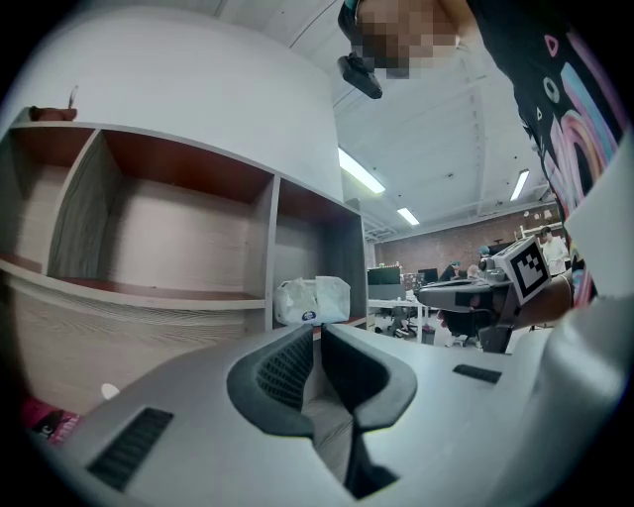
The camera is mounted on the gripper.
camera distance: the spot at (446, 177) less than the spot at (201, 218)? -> No
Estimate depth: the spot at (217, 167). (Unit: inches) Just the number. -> 8.5
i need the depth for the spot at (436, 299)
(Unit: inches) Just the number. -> 6.3
